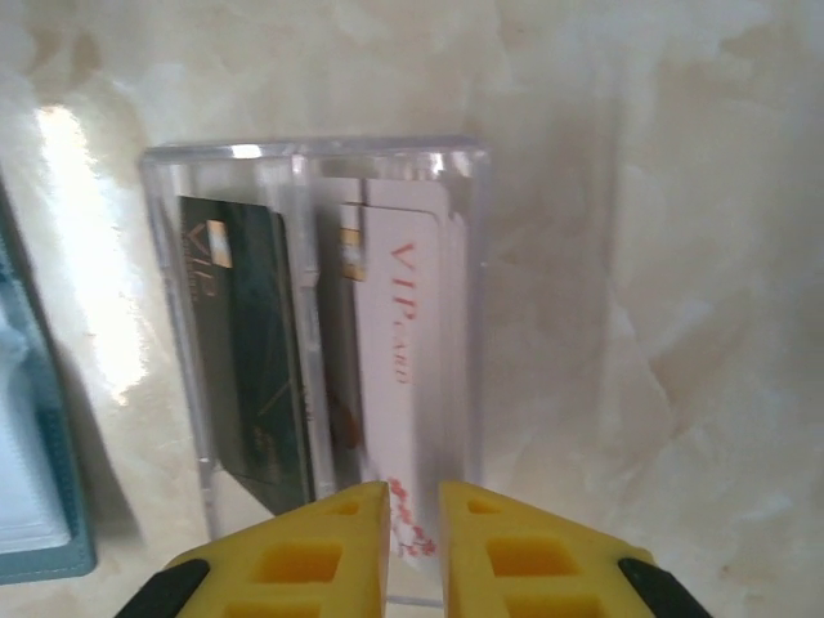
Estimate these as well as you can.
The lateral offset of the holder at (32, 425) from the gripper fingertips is 4.6 inches left.
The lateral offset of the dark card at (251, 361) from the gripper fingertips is 1.6 inches left.
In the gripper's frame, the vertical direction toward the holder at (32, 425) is down.
